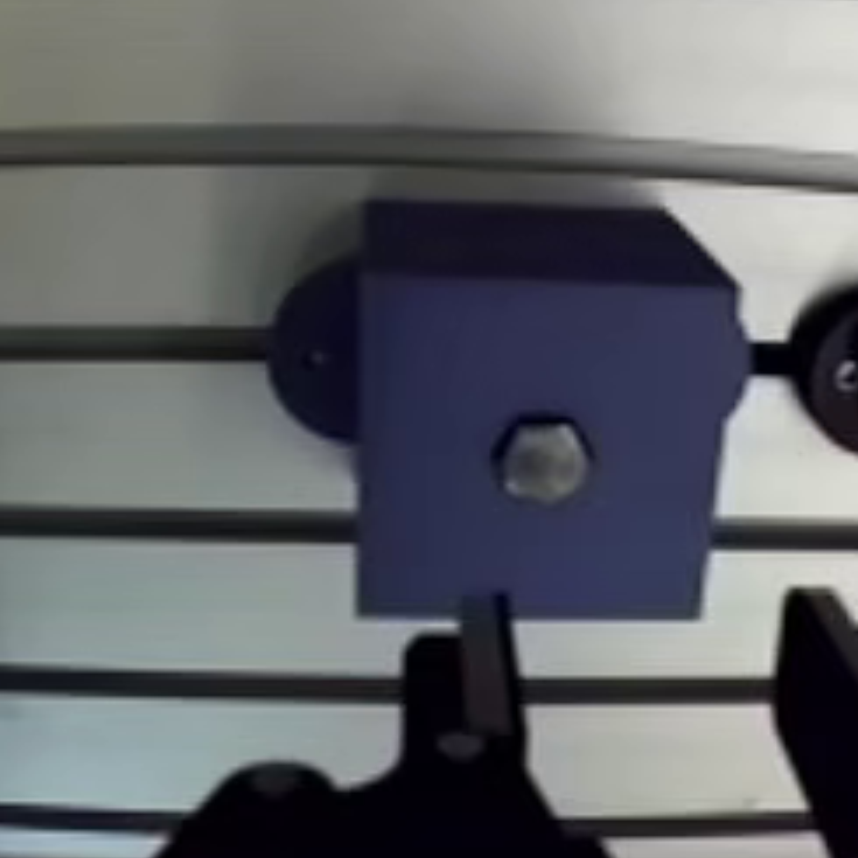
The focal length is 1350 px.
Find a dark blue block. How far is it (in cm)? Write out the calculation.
Position in the image: (541, 313)
Endpoints: (358, 411), (730, 411)
Size in the image = 730 - 358 = 372 px
Real size: about 7.5 cm
Depth = focal length * real size / size in the image = 1350 * 7.5 / 372 = 27.2 cm
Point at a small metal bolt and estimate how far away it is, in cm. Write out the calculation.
Position in the image: (541, 457)
Endpoints: (499, 460), (590, 460)
Size in the image = 590 - 499 = 91 px
Real size: about 1.8 cm
Depth = focal length * real size / size in the image = 1350 * 1.8 / 91 = 26.7 cm
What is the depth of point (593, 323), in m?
0.259
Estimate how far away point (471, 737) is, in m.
0.137
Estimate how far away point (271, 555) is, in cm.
35.7
